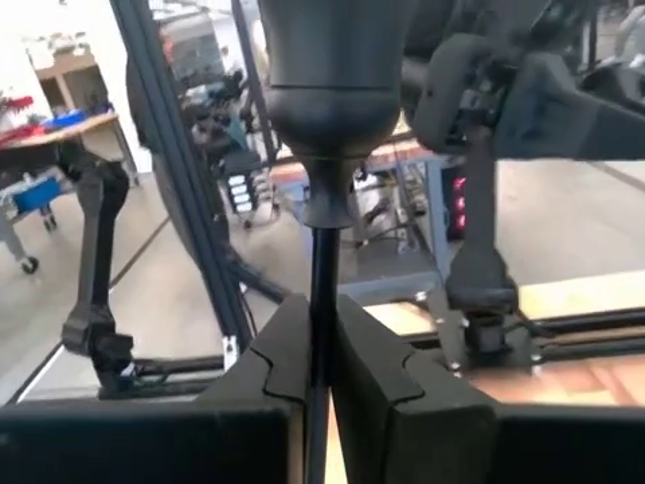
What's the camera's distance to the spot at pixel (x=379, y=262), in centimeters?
Roughly 221.8 cm.
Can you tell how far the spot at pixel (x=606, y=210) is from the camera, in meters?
Somewhere near 2.798 m.
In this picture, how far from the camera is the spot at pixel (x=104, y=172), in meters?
Estimated at 0.634 m.
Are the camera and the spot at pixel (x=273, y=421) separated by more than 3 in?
No.
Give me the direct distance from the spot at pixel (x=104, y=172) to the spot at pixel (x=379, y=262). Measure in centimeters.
The distance is about 171.1 cm.
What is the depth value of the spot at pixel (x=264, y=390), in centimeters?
6.1 cm.
